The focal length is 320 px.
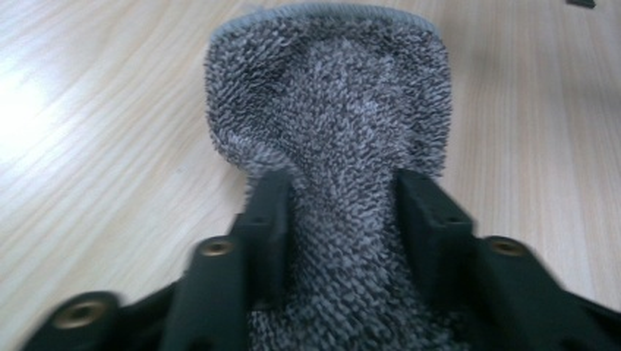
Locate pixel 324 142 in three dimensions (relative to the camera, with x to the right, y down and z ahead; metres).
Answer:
(0.004, -0.009, 0.088)

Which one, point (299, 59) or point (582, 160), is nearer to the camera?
point (299, 59)

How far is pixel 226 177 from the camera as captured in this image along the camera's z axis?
13.7 centimetres

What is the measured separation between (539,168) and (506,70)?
7.7cm

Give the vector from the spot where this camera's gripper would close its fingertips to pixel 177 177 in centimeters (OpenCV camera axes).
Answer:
(-6.6, -0.7, 2.1)

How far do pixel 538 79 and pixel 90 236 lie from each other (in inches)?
10.07

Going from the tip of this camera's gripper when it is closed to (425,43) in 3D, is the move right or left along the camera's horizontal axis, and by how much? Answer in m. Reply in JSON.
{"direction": "right", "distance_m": 0.025}

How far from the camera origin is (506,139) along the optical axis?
0.549ft

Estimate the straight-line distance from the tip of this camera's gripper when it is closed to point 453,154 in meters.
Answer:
0.077

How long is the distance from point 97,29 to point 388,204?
0.643ft

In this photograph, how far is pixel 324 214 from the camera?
80mm

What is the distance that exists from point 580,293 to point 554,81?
142mm

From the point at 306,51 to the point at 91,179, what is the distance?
0.339ft

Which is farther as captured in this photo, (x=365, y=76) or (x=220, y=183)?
(x=220, y=183)

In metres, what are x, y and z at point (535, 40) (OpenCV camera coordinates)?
(0.162, -0.098, 0.227)

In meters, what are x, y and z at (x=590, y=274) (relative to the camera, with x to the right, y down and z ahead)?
(0.115, 0.041, 0.130)

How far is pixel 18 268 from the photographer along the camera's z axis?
0.357ft

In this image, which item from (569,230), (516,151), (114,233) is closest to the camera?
(114,233)

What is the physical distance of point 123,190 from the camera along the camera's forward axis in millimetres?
129

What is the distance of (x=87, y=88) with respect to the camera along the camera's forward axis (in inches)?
6.17

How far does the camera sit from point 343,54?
0.094 metres

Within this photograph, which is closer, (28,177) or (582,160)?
(28,177)

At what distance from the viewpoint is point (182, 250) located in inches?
4.63

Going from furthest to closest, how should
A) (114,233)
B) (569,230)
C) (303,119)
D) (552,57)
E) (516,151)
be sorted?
(552,57)
(516,151)
(569,230)
(114,233)
(303,119)

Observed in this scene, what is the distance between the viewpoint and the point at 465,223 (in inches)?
2.68

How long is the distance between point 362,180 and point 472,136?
109 mm

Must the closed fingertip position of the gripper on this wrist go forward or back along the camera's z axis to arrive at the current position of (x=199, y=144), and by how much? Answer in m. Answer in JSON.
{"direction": "forward", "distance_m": 0.032}
